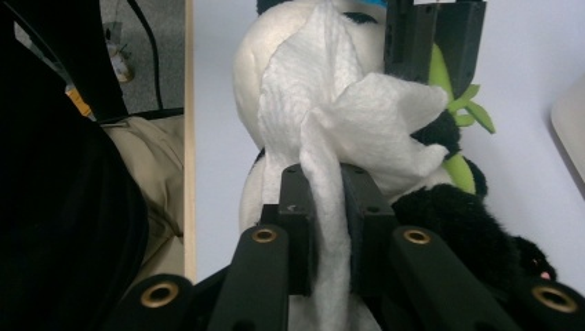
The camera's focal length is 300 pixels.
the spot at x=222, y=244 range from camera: 22.7 cm
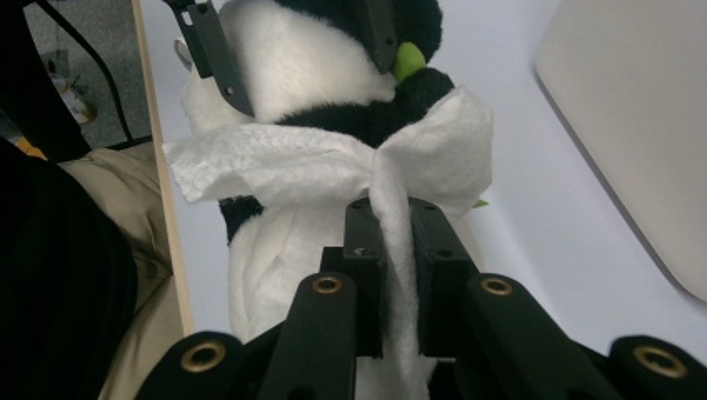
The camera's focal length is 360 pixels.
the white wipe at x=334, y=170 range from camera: 9.9 cm
